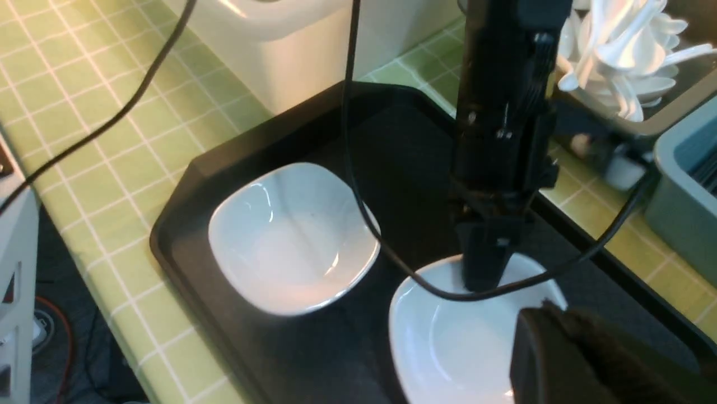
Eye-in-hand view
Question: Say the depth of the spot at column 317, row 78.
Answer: 46.0 centimetres

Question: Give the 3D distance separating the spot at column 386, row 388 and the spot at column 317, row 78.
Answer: 27.1 centimetres

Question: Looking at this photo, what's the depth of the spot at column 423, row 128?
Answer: 50.4 centimetres

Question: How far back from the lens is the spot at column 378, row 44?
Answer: 49.4 centimetres

